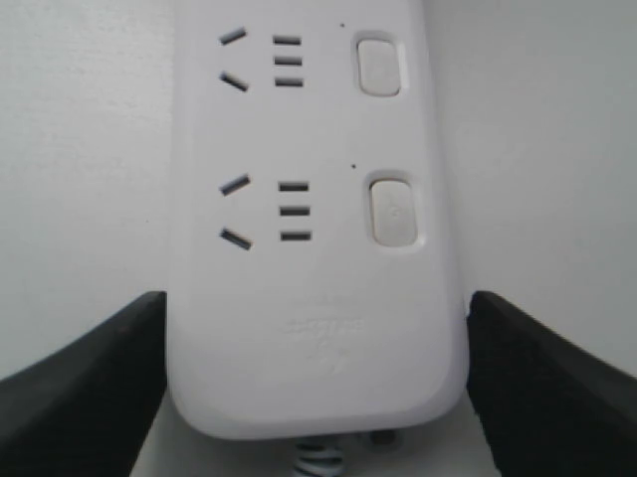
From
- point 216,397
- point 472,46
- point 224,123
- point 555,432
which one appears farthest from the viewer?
point 472,46

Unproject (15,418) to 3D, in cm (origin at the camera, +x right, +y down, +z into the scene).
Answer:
(-3.9, 2.6, 6.4)

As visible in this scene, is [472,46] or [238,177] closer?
[238,177]

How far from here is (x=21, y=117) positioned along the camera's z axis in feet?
0.476

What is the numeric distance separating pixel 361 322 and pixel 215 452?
0.053 m

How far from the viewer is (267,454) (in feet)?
0.425

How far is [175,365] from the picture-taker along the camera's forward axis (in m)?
0.108

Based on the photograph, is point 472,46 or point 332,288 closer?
point 332,288

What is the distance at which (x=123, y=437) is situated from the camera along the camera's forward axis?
9.6 cm

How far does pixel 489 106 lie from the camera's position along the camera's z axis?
0.170 meters

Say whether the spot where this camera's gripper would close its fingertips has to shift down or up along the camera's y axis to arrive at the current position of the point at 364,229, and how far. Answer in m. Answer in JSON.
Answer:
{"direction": "up", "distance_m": 0.029}

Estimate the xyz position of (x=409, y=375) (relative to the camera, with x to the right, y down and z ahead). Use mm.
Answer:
(21, 36, 112)

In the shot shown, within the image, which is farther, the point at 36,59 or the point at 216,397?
the point at 36,59

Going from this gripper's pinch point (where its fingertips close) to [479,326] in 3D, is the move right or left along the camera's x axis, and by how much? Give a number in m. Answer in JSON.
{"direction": "right", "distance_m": 0.036}

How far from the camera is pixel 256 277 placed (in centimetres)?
11.4

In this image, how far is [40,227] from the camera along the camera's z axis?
5.40 inches

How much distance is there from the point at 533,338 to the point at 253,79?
0.091 m

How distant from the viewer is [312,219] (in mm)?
121

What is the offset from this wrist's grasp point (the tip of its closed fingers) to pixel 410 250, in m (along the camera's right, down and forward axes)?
(0.022, -0.023, 0.003)

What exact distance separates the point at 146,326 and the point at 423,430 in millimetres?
82

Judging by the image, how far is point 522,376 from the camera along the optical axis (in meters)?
0.095

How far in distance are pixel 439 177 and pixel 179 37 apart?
0.081m

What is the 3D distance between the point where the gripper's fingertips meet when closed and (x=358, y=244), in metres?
0.026

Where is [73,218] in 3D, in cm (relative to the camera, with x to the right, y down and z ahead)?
(-6.9, 0.0, 13.9)

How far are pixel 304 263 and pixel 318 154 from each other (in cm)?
2.9

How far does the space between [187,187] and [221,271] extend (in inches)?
0.91

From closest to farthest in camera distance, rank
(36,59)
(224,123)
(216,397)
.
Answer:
1. (216,397)
2. (224,123)
3. (36,59)
